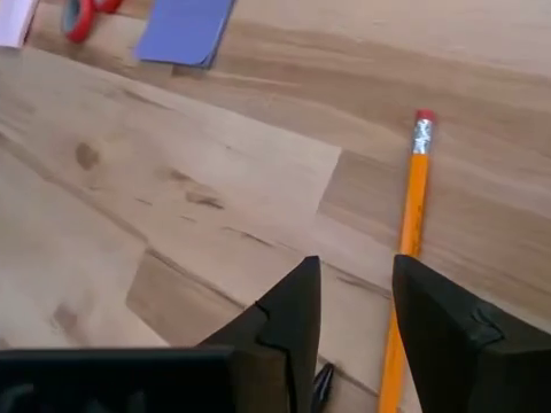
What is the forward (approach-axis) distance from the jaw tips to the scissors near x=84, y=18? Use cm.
23.6
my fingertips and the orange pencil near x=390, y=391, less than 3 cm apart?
no
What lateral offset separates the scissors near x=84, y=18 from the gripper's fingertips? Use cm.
left: 20.6
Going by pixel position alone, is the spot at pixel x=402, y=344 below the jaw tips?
yes
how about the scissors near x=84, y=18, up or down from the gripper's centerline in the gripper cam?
up
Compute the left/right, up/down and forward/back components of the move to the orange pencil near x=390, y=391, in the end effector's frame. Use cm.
right: 1.5; down: 6.1; forward: 1.3
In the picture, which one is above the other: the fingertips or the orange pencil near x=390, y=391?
the fingertips
